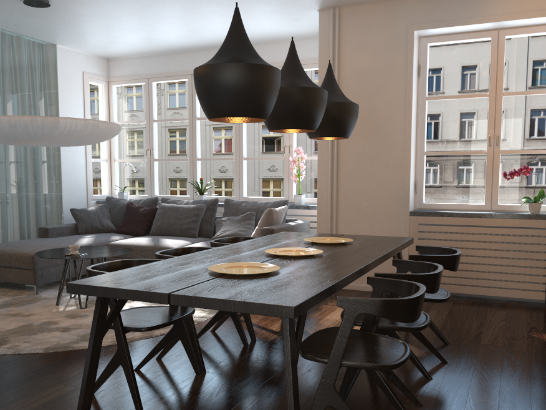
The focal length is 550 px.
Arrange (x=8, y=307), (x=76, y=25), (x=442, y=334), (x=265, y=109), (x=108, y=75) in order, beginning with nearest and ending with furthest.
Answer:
(x=265, y=109) → (x=442, y=334) → (x=8, y=307) → (x=76, y=25) → (x=108, y=75)

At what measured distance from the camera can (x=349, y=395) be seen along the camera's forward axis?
2860 millimetres

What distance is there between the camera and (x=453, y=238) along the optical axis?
5156mm

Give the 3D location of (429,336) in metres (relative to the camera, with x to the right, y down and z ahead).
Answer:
(1.13, 0.95, 3.95)

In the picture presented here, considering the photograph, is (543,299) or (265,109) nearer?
(265,109)

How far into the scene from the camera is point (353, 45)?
5.47m

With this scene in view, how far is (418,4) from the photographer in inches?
205

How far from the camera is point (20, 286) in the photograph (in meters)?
5.67

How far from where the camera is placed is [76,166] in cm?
731

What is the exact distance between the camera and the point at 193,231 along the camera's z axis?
6.38m

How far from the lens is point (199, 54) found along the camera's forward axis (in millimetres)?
7258

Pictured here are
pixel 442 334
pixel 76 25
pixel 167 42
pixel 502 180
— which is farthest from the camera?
pixel 502 180

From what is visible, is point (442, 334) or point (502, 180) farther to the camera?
point (502, 180)

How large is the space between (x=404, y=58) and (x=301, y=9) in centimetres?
115

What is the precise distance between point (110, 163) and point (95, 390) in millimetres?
5525

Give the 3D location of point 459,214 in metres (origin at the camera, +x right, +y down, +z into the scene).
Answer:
(1.73, 0.09, 5.13)

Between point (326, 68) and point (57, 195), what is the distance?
3.78 meters

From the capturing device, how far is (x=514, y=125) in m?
51.4

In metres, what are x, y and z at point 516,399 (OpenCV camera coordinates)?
(1.26, 1.00, 2.82)

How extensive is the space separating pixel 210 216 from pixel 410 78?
2.75m

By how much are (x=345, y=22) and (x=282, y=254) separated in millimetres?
3082

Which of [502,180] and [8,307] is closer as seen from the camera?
[8,307]

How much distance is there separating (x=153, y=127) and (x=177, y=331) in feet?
16.1
